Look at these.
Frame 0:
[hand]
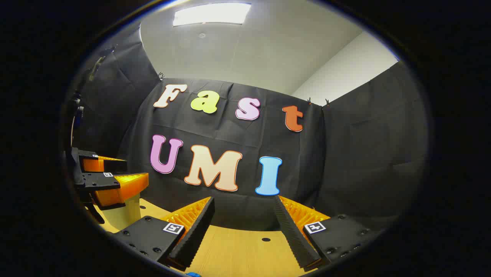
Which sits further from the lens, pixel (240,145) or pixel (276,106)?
Pixel (276,106).
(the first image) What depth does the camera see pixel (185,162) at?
Approximately 31.0 inches.
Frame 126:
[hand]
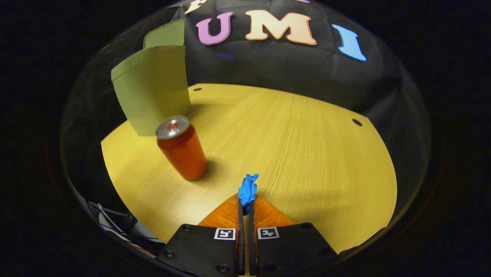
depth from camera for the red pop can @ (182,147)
Approximately 6.0 inches.
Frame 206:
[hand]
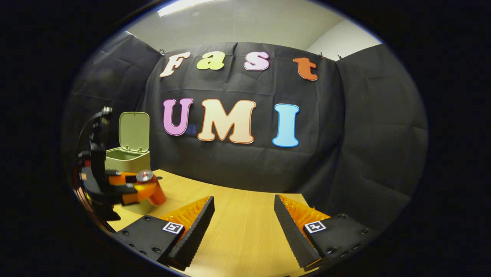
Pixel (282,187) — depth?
Approximately 31.4 inches.
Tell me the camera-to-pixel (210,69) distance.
Approximately 31.8 inches.
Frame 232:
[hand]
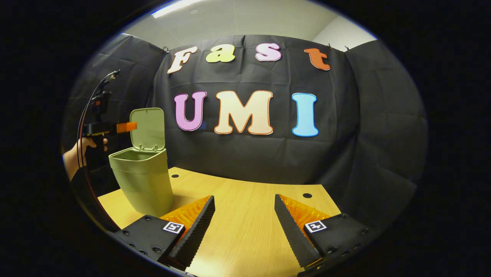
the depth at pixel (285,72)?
Approximately 27.6 inches.
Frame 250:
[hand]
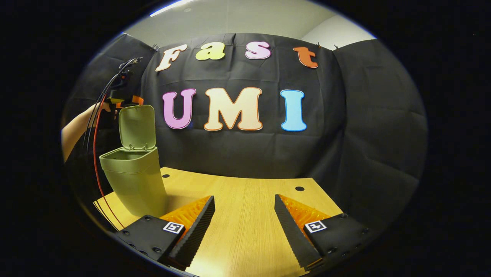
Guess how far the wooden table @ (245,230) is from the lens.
Approximately 13.1 inches.
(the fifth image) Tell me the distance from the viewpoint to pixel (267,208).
Approximately 18.9 inches.
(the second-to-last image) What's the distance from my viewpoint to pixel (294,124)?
Approximately 28.6 inches.
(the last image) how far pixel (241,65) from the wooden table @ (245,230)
Approximately 42.0 inches.
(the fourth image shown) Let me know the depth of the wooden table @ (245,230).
Approximately 13.6 inches.
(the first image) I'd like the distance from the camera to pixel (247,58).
Approximately 84.0 inches.
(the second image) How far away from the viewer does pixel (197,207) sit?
Approximately 6.6 inches.
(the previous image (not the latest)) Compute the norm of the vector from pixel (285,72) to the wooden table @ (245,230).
Approximately 40.4 inches.
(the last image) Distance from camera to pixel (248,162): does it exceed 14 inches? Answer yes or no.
Yes.
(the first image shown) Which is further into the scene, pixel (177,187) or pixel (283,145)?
Pixel (283,145).
